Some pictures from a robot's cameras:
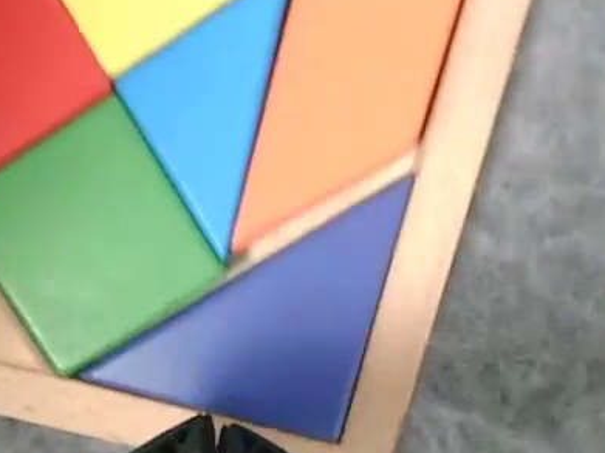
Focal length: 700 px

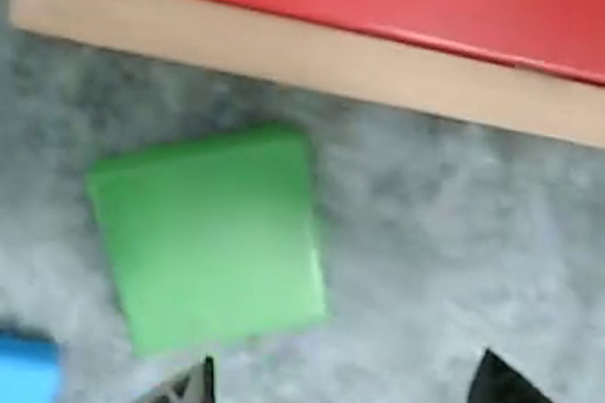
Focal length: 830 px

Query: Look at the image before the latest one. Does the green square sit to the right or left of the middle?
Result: Left
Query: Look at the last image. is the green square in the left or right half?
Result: Left
